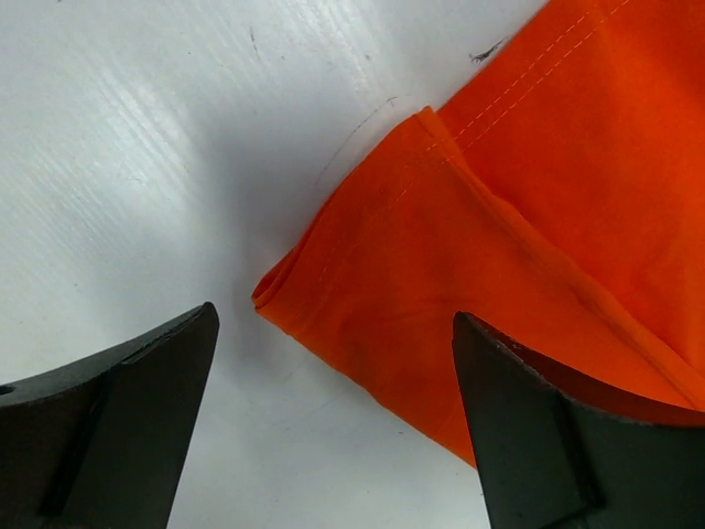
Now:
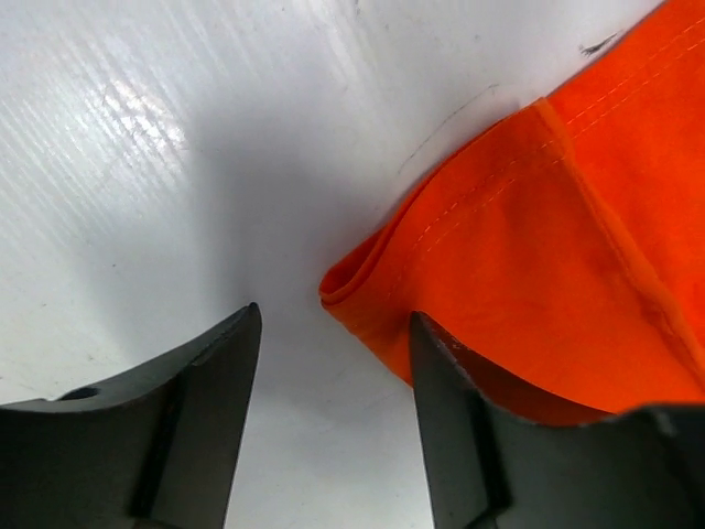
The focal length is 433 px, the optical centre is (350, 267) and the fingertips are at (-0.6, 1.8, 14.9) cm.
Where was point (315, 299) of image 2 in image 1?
[254, 303]
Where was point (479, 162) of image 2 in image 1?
[377, 170]
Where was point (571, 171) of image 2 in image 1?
[457, 170]
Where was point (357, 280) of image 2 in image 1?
[275, 285]
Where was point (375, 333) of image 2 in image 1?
[307, 332]
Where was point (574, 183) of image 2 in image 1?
[463, 181]
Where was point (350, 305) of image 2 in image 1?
[273, 307]
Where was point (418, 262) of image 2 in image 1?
[339, 265]
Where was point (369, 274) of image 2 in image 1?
[286, 280]
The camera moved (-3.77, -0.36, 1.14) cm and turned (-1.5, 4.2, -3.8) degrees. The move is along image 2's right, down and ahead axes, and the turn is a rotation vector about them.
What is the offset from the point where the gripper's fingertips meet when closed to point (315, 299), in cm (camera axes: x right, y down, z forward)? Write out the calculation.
Same point in image 1: (254, 303)
Lens distortion: small
Without the rotation = (254, 303) rotated by (1.5, -4.2, 3.8) degrees = (218, 285)
Disparity in x = 218 - 315 = -97 px
Pixels from centre = 218 - 350 = -132 px
Depth = (focal length × move right - pixels from centre × move ahead) / disparity = (433 × (-3.77) - (-132) × 1.14) / (-97) = (-1632.41 - (-150.48)) / (-97) = -1481.93 / (-97) = 15.3 cm
Right of the camera = (x - centre x) × depth / focal length = (315 - 350) × 15.3 / 433 = -1.2 cm
Down from the camera = (y - centre y) × depth / focal length = (299 - 267) × 15.3 / 433 = 1.1 cm
Offset = (right, down, depth) - fingertips = (-1.2, 1.1, 15.3) - (-0.6, 1.8, 14.9) = (-0.6, -0.7, 0.4) cm
Between the fingers? maybe
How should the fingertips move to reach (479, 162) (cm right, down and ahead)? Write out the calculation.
Same point in image 1: (377, 170)
Lens distortion: small
Without the rotation = (377, 170) rotated by (1.5, -4.2, 3.8) degrees = (352, 159)
Disparity in x = 352 - 479 = -127 px
Pixels from centre = 352 - 350 = 2 px
Depth = (focal length × move right - pixels from centre × move ahead) / disparity = (433 × (-3.77) - 2 × 1.14) / (-127) = (-1632.41 - 2.28) / (-127) = -1634.69 / (-127) = 12.9 cm
Right of the camera = (x - centre x) × depth / focal length = (479 - 350) × 12.9 / 433 = 3.8 cm
Down from the camera = (y - centre y) × depth / focal length = (162 - 267) × 12.9 / 433 = -3.1 cm
Offset = (right, down, depth) - fingertips = (3.8, -3.1, 12.9) - (-0.6, 1.8, 14.9) = (4.4, -4.9, -2.0) cm
Between the fingers? no
